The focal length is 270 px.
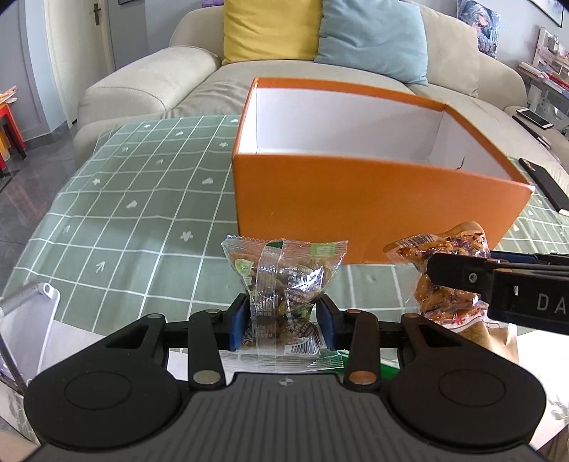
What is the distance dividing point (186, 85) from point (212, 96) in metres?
0.18

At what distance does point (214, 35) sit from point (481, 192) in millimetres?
1176

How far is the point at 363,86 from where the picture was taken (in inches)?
12.25

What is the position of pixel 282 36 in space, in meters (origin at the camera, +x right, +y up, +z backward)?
(-0.013, 0.768, -0.802)

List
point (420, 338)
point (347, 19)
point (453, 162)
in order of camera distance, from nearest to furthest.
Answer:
point (420, 338) < point (453, 162) < point (347, 19)

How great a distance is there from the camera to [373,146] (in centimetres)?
38.2

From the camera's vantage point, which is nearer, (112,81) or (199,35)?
(112,81)

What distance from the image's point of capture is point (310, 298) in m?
0.12

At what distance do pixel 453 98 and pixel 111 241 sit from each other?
1083 millimetres

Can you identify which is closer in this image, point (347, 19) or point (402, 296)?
point (402, 296)

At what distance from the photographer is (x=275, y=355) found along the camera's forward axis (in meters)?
0.13

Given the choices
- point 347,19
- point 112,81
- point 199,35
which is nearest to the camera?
point 112,81

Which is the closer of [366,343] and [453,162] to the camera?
[366,343]

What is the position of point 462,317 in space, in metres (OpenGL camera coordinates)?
(0.105, -0.047, -0.127)

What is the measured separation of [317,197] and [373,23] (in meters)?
0.98

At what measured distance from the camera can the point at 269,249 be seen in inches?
5.26

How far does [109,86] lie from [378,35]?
91.5 centimetres

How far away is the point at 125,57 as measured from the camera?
1774mm

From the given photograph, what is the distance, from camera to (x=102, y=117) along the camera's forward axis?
535 mm

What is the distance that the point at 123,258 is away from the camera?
244mm

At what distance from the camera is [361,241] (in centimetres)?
22.6

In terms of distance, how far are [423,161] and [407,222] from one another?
25.6 centimetres

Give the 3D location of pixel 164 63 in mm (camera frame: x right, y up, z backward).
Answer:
(-387, 559, -648)
